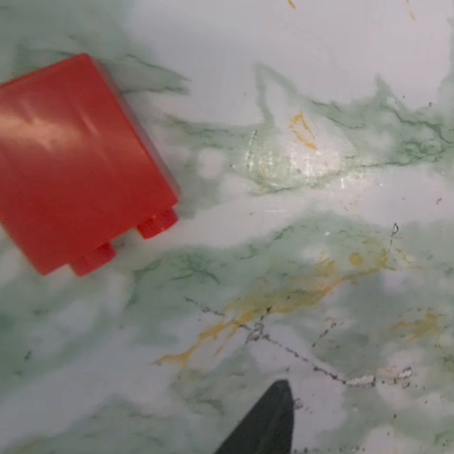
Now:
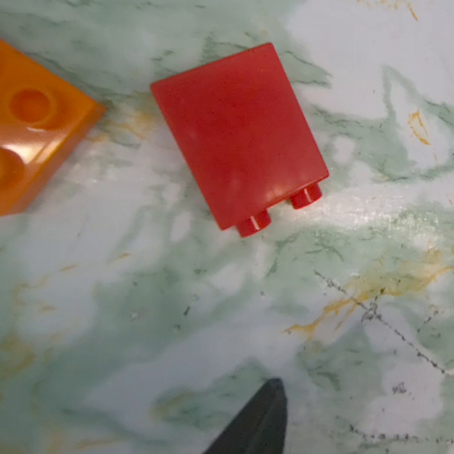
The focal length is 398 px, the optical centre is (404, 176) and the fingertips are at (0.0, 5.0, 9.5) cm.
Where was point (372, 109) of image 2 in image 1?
[243, 115]
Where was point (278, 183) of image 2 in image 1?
[111, 215]
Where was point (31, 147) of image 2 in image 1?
out of view
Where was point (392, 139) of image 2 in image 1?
[271, 146]
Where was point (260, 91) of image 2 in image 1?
[74, 112]
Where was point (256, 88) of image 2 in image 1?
[67, 109]
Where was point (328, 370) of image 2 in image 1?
[209, 397]
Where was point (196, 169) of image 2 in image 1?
out of view
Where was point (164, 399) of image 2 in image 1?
[11, 450]
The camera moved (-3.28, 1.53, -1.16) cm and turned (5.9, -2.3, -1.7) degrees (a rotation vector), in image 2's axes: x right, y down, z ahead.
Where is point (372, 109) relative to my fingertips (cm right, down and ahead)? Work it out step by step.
In image 1: (243, 115)
Lens distortion: small
With the camera's turn undone = (243, 115) rotated by (-5.9, 2.3, 1.7) degrees = (264, 153)
Shift in x = 264 - 372 = -108 px
Pixels from centre = 264 - 404 = -140 px
Depth = (focal length * move right - pixels from centre * move ahead) / shift = (398 * (-3.28) - (-140) * (-1.16)) / (-108) = (-1305.44 - 162.4) / (-108) = -1467.84 / (-108) = 13.6 cm
Right of the camera ~ -1.1 cm
Down from the camera ~ -2.1 cm
Offset = (right, down, depth) - fingertips = (-1.1, -2.1, 13.6) - (0.0, 5.0, 9.5) = (-1.1, -7.1, 4.1) cm
Between the fingers? no
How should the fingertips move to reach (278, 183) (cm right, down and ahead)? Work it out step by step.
In image 1: (111, 215)
Lens distortion: small
With the camera's turn undone = (111, 215) rotated by (-5.9, 2.3, 1.7) degrees = (129, 247)
Shift in x = 129 - 278 = -149 px
Pixels from centre = 129 - 404 = -275 px
Depth = (focal length * move right - pixels from centre * move ahead) / shift = (398 * (-3.28) - (-275) * (-1.16)) / (-149) = (-1305.44 - 319) / (-149) = -1624.44 / (-149) = 10.9 cm
Right of the camera = (x - centre x) * depth / focal length = (278 - 404) * 10.9 / 398 = -3.5 cm
Down from the camera = (y - centre y) * depth / focal length = (183 - 176) * 10.9 / 398 = 0.2 cm
Offset = (right, down, depth) - fingertips = (-3.5, 0.2, 10.9) - (0.0, 5.0, 9.5) = (-3.5, -4.8, 1.4) cm
Between the fingers? no
